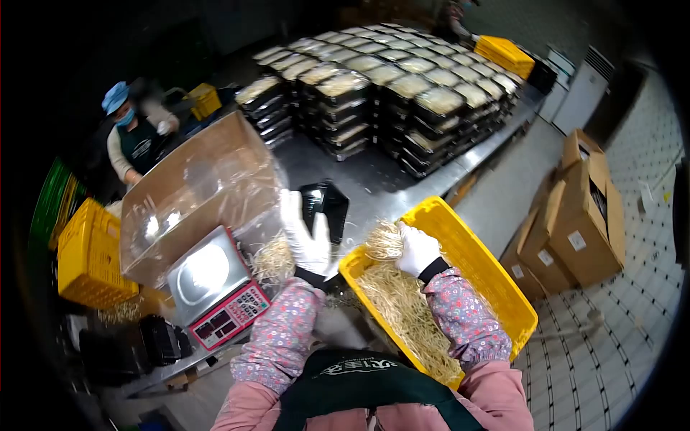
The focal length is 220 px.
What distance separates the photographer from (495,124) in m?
0.913

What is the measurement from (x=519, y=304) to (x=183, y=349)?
1159 mm

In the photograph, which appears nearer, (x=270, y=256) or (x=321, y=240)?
(x=321, y=240)

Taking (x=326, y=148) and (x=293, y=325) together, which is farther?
(x=326, y=148)

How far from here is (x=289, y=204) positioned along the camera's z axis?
367 millimetres

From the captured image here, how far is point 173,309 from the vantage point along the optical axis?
0.576 metres

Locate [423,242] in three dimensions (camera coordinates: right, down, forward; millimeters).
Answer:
(144, 60, 438)

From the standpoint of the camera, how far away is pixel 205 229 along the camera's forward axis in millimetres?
601

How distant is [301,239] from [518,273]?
159.1cm

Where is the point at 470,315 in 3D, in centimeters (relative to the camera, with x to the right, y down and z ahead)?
(21.1, 18.6, 32.8)

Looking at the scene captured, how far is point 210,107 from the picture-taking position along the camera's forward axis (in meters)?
2.023

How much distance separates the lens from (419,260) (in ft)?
1.360

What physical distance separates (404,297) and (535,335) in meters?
1.085

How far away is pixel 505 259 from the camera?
1397mm

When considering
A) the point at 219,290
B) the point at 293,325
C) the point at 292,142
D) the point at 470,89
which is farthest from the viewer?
the point at 292,142

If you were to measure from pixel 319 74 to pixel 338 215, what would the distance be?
0.529 m

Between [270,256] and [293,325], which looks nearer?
[293,325]

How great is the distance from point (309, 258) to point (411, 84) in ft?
2.058

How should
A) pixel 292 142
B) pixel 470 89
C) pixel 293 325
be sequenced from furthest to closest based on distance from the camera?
pixel 292 142, pixel 470 89, pixel 293 325

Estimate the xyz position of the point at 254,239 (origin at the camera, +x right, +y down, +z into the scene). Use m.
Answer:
(-0.343, 0.091, 0.713)

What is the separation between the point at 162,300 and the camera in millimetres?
582

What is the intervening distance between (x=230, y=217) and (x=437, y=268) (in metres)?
0.644

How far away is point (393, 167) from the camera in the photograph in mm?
852
